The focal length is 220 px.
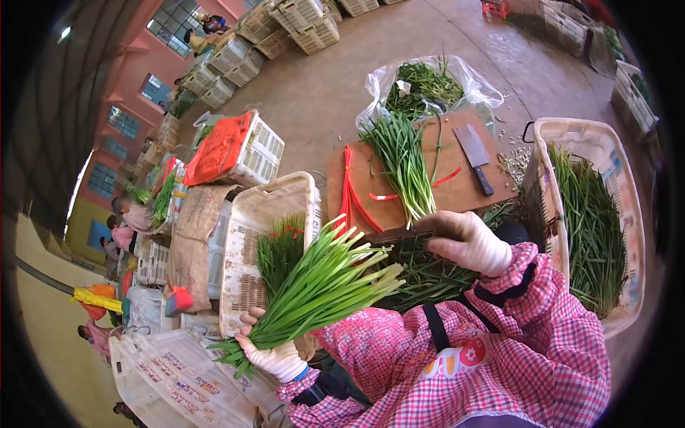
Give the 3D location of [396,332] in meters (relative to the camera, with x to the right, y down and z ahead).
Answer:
(0.147, 0.296, 0.454)

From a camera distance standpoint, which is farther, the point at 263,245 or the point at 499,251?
the point at 263,245

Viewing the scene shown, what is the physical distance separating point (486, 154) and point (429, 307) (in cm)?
49.4

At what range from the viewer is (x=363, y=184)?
0.745 metres

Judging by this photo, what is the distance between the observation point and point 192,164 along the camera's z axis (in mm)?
1572

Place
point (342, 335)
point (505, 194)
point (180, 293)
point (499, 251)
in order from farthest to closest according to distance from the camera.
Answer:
point (180, 293) > point (505, 194) > point (342, 335) > point (499, 251)

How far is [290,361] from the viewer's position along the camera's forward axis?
30.9 centimetres

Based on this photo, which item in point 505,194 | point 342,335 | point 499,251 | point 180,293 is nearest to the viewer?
point 499,251

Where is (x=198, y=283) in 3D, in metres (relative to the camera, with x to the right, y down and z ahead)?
(-0.782, 0.424, 1.030)

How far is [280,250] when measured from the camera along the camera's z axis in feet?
3.370

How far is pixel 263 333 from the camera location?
32.7 cm

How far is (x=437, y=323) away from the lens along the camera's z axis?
16.94 inches

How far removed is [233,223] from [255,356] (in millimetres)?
794

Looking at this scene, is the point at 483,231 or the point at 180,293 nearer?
the point at 483,231

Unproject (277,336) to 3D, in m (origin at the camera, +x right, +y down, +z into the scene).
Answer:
(-0.100, 0.221, 0.325)

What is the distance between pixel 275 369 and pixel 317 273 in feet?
0.658

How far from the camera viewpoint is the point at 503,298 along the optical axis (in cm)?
27.3

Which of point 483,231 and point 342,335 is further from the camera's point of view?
point 342,335

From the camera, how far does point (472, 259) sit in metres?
0.237

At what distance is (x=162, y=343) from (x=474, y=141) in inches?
63.16

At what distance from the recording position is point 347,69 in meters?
1.719

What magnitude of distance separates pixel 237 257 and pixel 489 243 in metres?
1.008

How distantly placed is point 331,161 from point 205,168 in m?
0.969
